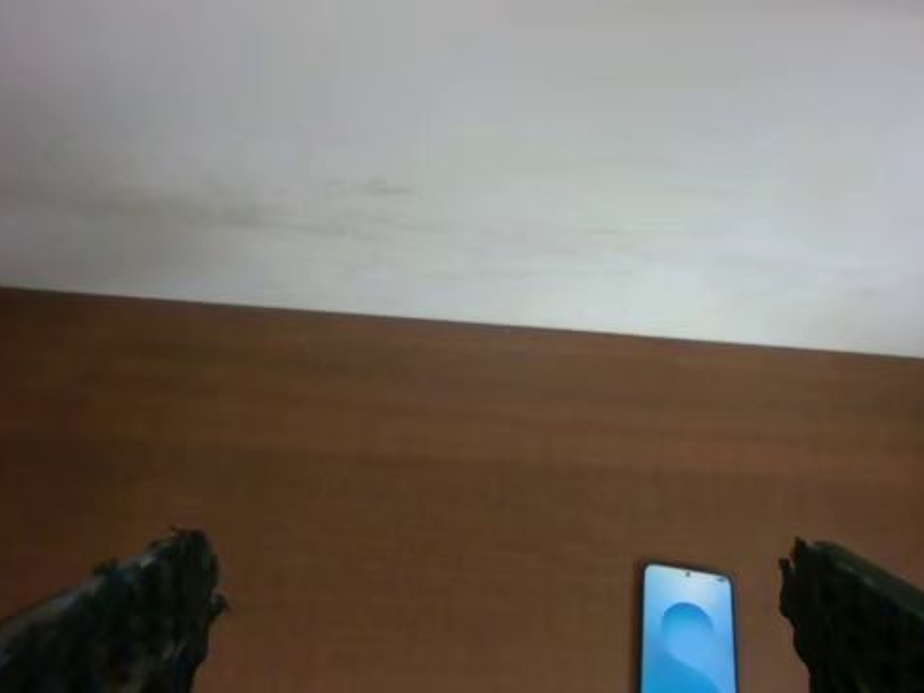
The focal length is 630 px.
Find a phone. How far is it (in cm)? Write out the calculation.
Pixel: (688, 595)
Endpoints: (643, 628), (732, 628)
Size in pixels = 732 - 643 = 89 px
Physical size: about 7.3 cm
Depth = focal length * physical size / size in pixels = 630 * 7.3 / 89 = 51.7 cm
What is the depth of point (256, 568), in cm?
49.4
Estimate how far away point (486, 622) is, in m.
0.491
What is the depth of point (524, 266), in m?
0.577
